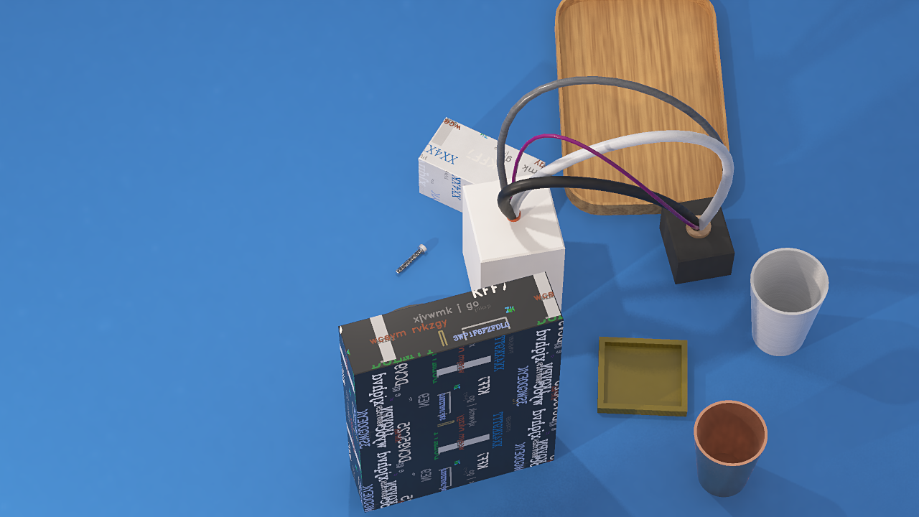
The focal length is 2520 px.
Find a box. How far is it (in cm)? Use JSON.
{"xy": [452, 390], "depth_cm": 248.4}
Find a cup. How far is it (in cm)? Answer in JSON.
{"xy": [728, 446], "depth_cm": 267.5}
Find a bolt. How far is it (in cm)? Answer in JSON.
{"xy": [412, 258], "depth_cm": 280.9}
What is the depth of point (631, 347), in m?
2.75
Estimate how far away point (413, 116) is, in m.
2.92
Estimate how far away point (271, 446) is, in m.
2.70
